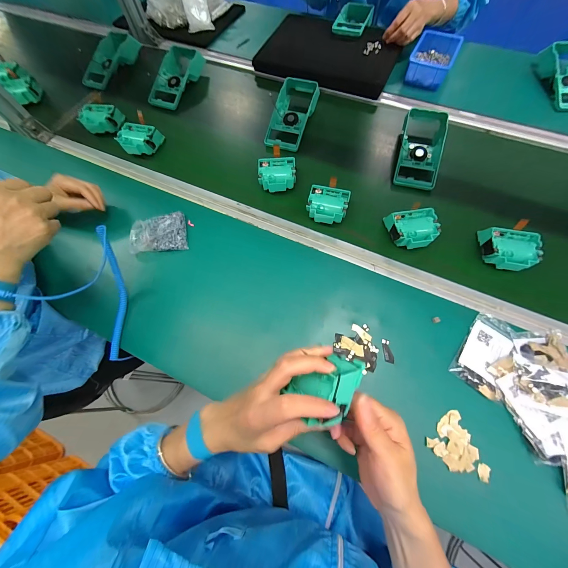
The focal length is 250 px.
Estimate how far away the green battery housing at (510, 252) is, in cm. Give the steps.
Opposite edges: (477, 243), (543, 252)
Real span ≈ 11.2 cm
Apparent span = √((543 − 477)² + (252 − 243)²) = 67 px
Depth = focal length × real span / apparent span = 250 × 11.2 / 67 = 41.8 cm
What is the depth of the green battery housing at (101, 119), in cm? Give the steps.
Opposite edges: (77, 118), (125, 118)
Real span ≈ 11.4 cm
Apparent span = 125 − 77 = 48 px
Depth = focal length × real span / apparent span = 250 × 11.4 / 48 = 59.4 cm
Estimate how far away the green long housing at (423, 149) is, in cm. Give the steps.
Opposite edges: (427, 110), (413, 188)
Real span ≈ 16.5 cm
Apparent span = √((427 − 413)² + (188 − 110)²) = 79 px
Depth = focal length × real span / apparent span = 250 × 16.5 / 79 = 52.2 cm
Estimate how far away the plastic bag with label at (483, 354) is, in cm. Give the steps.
Opposite edges: (506, 323), (473, 388)
Real span ≈ 11.0 cm
Apparent span = √((506 − 473)² + (388 − 323)²) = 73 px
Depth = focal length × real span / apparent span = 250 × 11.0 / 73 = 37.7 cm
